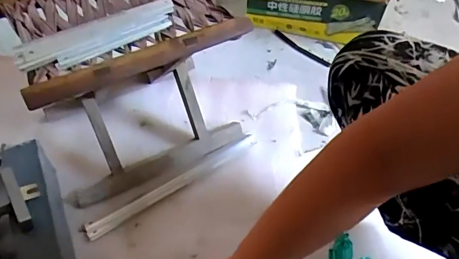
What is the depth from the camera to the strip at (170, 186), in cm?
70.5
